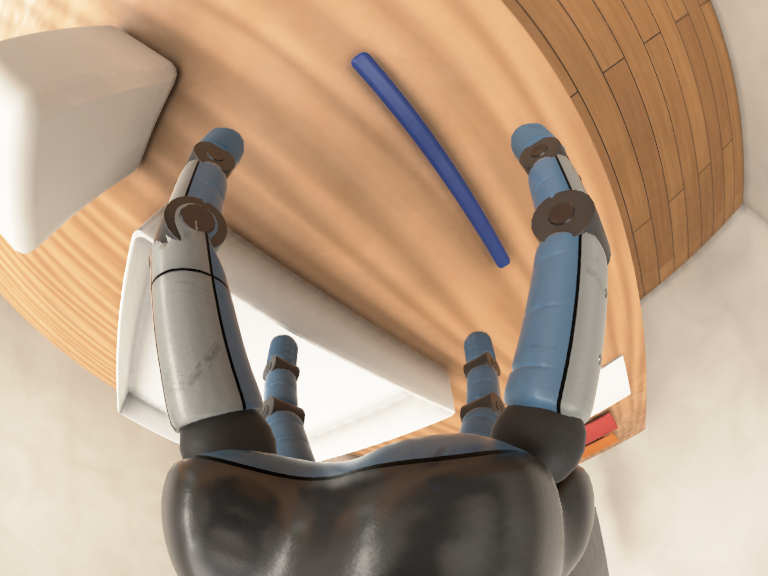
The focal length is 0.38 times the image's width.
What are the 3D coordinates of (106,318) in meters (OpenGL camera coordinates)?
(-0.363, -0.040, -0.260)

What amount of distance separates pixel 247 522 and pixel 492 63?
20.6 cm

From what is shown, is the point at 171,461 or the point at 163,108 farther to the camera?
the point at 171,461

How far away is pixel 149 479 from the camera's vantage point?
4.439 feet

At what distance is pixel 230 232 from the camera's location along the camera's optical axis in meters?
0.191

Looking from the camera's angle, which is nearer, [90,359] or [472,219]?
[472,219]

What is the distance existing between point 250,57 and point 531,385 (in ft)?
0.647

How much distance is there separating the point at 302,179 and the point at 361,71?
0.257ft

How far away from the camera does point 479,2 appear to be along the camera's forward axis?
10.2 centimetres

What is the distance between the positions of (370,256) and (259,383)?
0.230 metres

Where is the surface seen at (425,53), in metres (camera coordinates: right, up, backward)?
(0.023, 0.131, -0.126)

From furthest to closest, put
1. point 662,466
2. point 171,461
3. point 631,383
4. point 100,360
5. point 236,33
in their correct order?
point 171,461
point 662,466
point 631,383
point 100,360
point 236,33

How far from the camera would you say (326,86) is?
138 millimetres

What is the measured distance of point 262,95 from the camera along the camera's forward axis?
0.451ft

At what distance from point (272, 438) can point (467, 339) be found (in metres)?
0.148

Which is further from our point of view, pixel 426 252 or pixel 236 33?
pixel 426 252

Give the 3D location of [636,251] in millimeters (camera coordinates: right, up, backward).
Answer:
(1280, 185, -1093)

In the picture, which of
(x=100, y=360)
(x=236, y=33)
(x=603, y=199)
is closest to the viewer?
(x=236, y=33)

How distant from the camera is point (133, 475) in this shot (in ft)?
4.172

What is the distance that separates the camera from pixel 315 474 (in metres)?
0.037

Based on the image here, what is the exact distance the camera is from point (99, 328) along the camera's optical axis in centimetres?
27.4

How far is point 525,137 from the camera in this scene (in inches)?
3.42

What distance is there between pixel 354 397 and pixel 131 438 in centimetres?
239.9
